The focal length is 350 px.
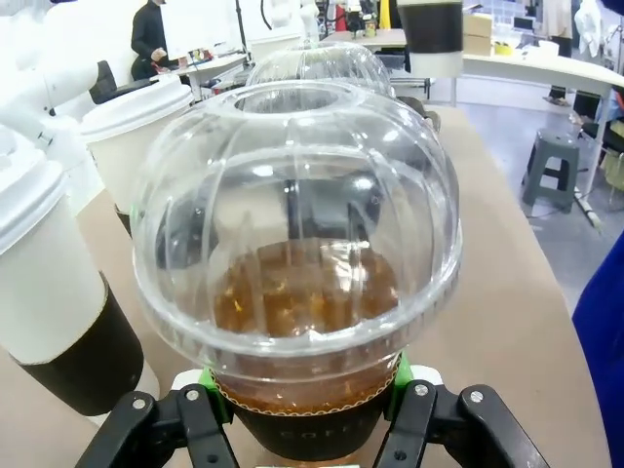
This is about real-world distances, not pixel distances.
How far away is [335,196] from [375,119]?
2.4cm

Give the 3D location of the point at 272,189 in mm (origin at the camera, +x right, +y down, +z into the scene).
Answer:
(-9, -12, 76)

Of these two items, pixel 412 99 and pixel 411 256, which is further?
pixel 412 99

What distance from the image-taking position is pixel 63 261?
0.428ft

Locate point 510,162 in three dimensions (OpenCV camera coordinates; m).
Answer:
(1.449, -0.603, 2.269)

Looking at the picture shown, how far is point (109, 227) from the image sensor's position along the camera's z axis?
406 millimetres

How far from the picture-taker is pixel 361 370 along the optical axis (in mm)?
82

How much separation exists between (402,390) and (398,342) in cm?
3.4

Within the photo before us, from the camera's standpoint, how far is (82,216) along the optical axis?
17.57 inches

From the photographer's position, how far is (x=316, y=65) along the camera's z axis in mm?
167

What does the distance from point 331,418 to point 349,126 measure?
82 millimetres

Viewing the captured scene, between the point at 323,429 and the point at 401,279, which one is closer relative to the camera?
the point at 401,279

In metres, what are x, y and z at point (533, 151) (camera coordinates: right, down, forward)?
(1.282, -0.539, 1.726)

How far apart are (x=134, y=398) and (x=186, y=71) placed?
2.271 metres

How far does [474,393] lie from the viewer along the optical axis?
9.1cm

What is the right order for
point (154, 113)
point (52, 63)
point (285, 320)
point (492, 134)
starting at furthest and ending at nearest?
1. point (492, 134)
2. point (52, 63)
3. point (154, 113)
4. point (285, 320)

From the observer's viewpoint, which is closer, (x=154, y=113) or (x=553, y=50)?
(x=154, y=113)

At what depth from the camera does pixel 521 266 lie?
27.1cm

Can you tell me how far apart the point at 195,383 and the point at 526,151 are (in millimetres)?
2979

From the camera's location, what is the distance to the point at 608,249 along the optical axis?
1406 mm

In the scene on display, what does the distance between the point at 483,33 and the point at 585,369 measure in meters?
1.533

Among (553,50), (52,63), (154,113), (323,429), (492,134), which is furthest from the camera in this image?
(492,134)

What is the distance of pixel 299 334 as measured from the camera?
7.8cm
